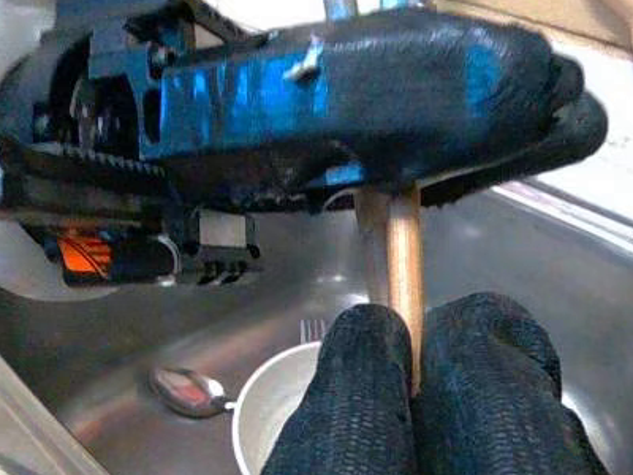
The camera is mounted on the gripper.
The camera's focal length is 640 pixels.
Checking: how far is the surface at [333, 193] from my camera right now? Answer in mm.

110

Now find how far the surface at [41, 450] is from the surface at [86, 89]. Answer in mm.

152

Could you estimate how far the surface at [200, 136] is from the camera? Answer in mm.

106

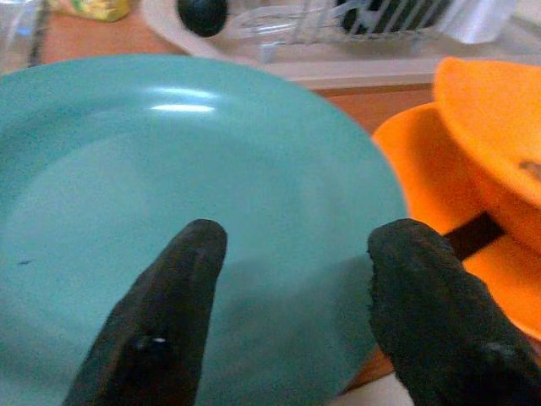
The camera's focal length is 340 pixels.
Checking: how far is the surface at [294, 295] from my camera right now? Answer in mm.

133

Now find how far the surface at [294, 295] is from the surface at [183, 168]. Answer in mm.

96

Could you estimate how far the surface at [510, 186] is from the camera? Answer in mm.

139

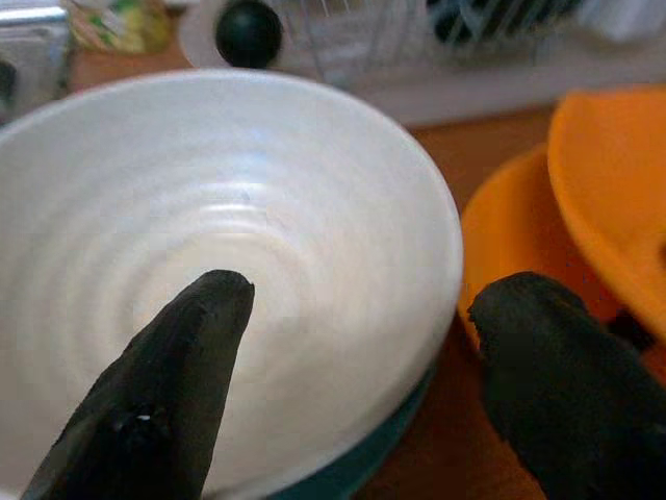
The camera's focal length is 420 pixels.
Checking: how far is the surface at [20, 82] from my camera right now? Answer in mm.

328

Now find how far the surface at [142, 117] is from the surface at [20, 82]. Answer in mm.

237

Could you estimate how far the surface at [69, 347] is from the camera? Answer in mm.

143

